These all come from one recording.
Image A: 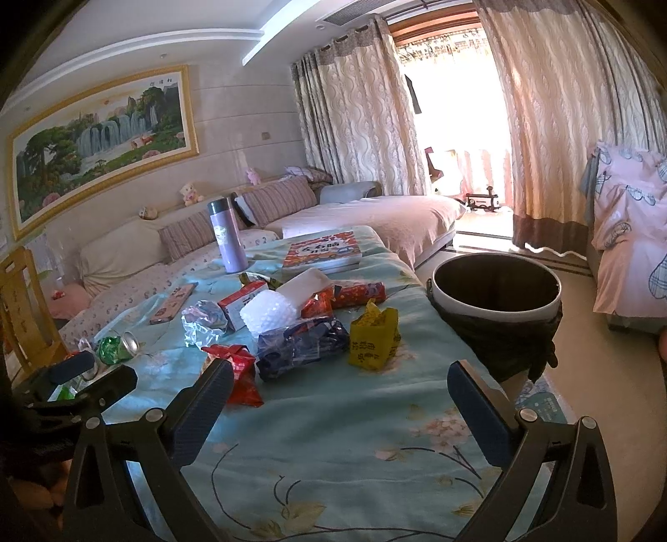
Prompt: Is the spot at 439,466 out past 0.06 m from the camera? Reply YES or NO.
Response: YES

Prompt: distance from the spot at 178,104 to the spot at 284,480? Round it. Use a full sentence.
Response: The distance separating the spot at 178,104 and the spot at 284,480 is roughly 2.8 m.

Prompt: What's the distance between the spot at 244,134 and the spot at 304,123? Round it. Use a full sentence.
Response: The spot at 304,123 lies at a distance from the spot at 244,134 of about 0.7 m.

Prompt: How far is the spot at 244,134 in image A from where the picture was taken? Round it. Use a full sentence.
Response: The spot at 244,134 in image A has a depth from the camera of 2.2 m.

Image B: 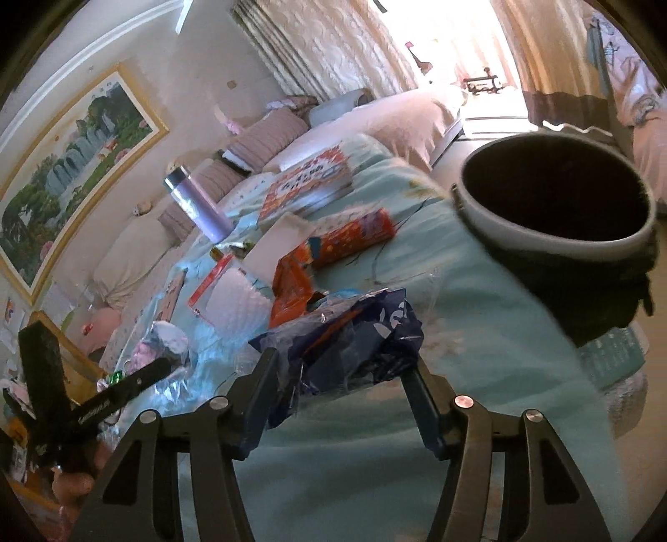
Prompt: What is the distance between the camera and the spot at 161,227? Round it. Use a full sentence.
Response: The estimated depth of the spot at 161,227 from the camera is 1.6 m.

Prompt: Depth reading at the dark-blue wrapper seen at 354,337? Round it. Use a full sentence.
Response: The dark-blue wrapper seen at 354,337 is at a depth of 0.1 m.

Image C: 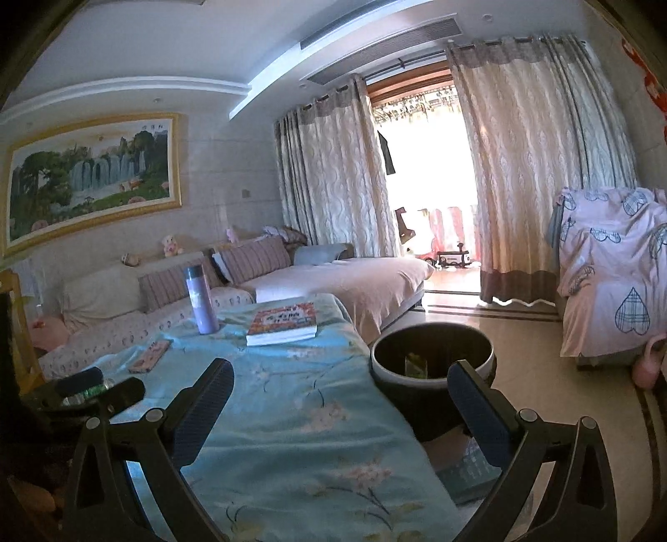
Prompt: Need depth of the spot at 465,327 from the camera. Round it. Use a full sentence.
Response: The spot at 465,327 has a depth from the camera of 0.4 m.

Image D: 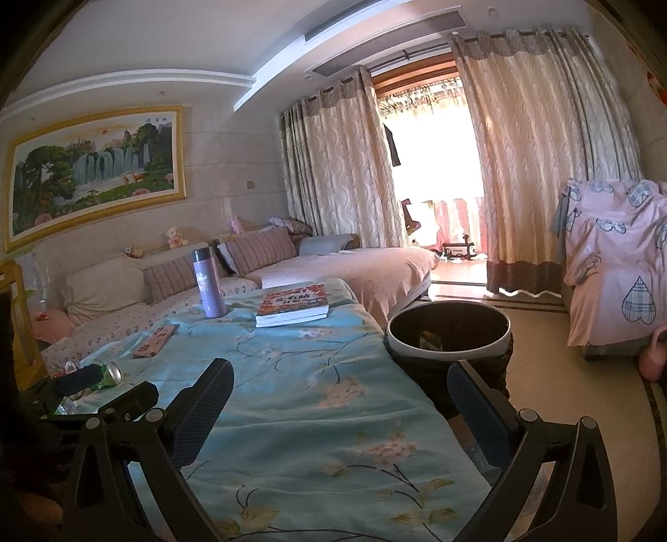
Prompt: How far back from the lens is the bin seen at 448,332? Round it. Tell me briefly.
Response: The bin seen at 448,332 sits 0.4 m from the camera.

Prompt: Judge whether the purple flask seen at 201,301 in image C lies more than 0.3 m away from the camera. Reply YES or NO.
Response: YES

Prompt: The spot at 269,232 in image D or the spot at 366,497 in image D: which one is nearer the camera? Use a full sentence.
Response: Checking the spot at 269,232 in image D against the spot at 366,497 in image D, the one with less depth is the spot at 366,497 in image D.

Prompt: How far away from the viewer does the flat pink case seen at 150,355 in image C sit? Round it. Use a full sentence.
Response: The distance between the lens and the flat pink case seen at 150,355 in image C is 0.5 m.

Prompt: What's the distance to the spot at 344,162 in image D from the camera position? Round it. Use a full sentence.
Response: The spot at 344,162 in image D sits 2.3 m from the camera.

